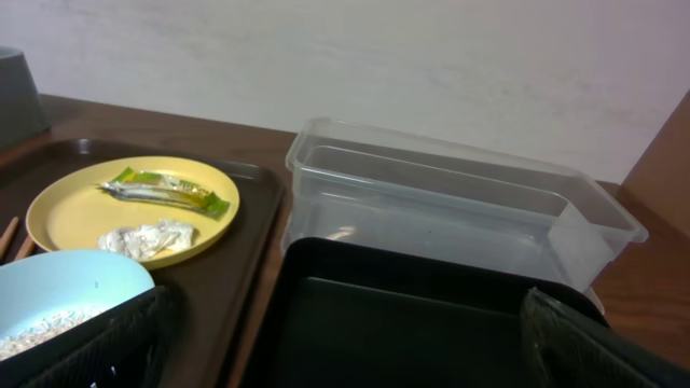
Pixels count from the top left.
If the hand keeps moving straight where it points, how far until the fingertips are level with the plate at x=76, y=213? approximately 22.3cm
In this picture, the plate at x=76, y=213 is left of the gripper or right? left
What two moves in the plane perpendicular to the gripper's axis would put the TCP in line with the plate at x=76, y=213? 25.9cm left / 8.7cm down
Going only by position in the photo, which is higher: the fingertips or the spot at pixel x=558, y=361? the fingertips
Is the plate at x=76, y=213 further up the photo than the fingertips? yes
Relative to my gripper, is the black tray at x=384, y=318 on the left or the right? right
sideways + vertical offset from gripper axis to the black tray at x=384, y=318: 3.5cm right / 15.1cm down
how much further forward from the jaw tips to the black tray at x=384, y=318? approximately 15.5cm
